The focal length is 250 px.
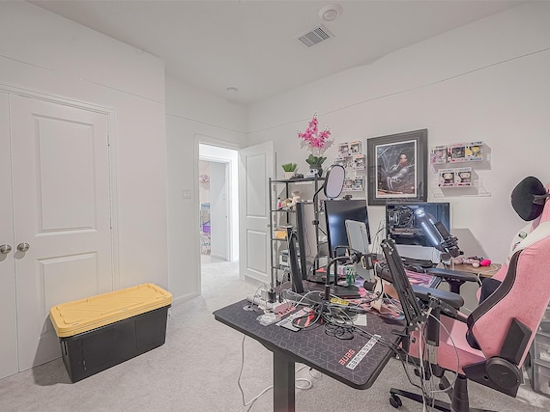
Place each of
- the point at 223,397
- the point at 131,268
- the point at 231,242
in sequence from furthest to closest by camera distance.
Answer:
the point at 231,242, the point at 131,268, the point at 223,397

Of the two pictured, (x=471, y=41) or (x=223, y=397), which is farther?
(x=471, y=41)

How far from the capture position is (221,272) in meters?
4.58

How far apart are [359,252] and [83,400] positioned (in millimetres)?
2039

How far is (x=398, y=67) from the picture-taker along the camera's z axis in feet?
8.54

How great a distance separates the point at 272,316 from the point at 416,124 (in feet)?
7.82

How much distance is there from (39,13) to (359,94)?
301 cm

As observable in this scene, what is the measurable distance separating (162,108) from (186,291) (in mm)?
2295

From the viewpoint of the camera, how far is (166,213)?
9.78 ft

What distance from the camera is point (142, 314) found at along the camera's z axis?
83.3 inches

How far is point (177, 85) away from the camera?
3.17 m

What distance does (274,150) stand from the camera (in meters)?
3.67

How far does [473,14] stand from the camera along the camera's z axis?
2.11 m

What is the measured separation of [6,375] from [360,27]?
4024 millimetres

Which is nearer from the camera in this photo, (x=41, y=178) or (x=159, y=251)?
(x=41, y=178)

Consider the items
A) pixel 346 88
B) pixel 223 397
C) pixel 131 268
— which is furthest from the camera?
pixel 346 88

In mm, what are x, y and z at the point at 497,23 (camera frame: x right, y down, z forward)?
(1856, -1526, 2095)

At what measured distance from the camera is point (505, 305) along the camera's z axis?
3.18 feet

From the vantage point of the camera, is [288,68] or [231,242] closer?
[288,68]

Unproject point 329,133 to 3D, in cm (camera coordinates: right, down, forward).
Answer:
(67, -90, 311)

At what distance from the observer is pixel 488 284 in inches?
56.1

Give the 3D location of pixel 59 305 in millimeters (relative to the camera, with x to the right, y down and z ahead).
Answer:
(-1796, 829, 2067)

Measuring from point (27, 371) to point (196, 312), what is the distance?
4.69 feet
